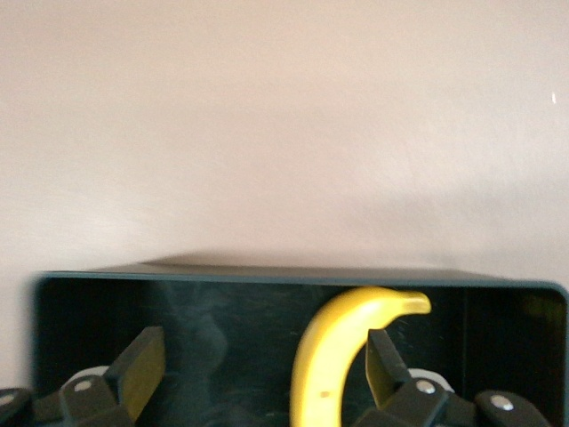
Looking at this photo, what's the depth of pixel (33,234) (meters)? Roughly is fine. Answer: 0.30 meters.
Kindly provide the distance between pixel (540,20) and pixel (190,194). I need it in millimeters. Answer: 341 millimeters.
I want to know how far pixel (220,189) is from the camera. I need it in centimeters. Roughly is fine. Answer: 30 centimeters.
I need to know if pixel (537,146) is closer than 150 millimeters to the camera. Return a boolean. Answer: False
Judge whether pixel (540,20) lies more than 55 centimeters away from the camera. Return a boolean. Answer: False
